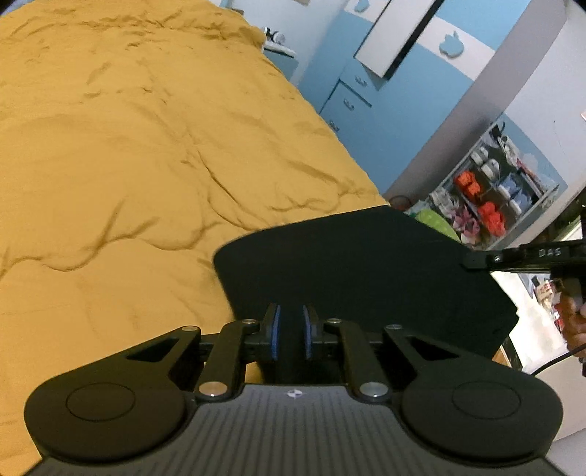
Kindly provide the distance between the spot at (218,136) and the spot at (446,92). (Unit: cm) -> About 108.2 centimetres apart.
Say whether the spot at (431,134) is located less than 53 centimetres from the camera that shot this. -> No.
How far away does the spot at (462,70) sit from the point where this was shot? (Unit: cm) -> Looks like 80.5 centimetres.
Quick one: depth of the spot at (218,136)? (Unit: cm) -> Around 31.1 centimetres.
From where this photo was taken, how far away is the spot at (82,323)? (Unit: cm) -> Maybe 14.0 centimetres.
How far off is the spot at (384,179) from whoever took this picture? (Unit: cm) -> Maybe 126.8 centimetres.
